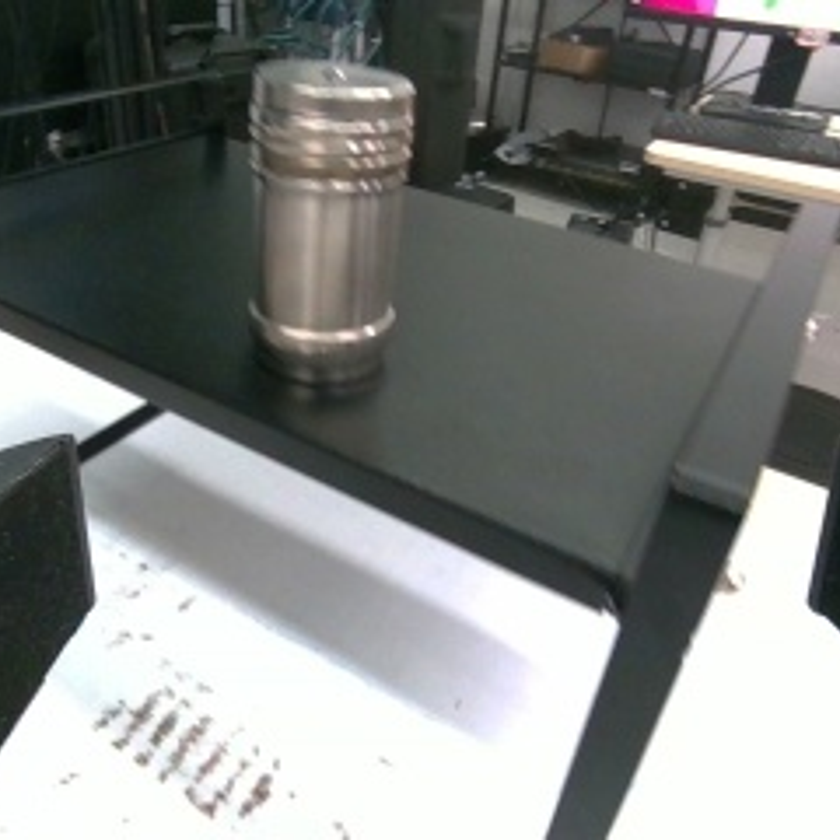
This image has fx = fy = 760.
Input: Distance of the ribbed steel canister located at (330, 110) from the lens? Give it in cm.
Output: The depth is 17.7 centimetres.
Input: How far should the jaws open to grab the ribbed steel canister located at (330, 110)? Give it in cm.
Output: That'd be about 3.7 centimetres.
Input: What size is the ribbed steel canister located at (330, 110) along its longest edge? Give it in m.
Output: 0.082 metres, roughly.
